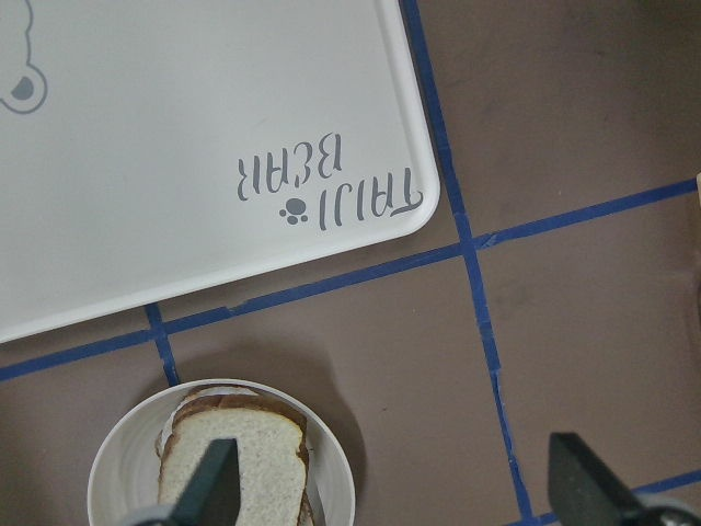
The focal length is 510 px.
Q1. Range to the spot at pixel (x=237, y=266) (centimeters)? Round it.
A1. I'd estimate 38 cm.

Q2. Along the viewing direction, how far away is the spot at pixel (x=60, y=22) (centimeters)? Round it.
A2. Estimated at 36 cm.

Q3. What's the length of the vector from the spot at pixel (x=237, y=266) to the spot at pixel (x=587, y=202) (centimeters)? Round it.
A3. Roughly 27 cm.

Q4. Calculate the distance from the spot at pixel (x=321, y=380) to the spot at pixel (x=60, y=22). Use centimeters. Round it.
A4. I'd say 32 cm.

Q5. camera to the spot at pixel (x=8, y=60) distance pls
Use centimeters. Round it.
A5. Looks like 36 cm.

Q6. Please tell me the depth of the spot at pixel (x=415, y=274) as seen from the camera. Use centimeters. Round it.
A6. It's roughly 39 cm from the lens.

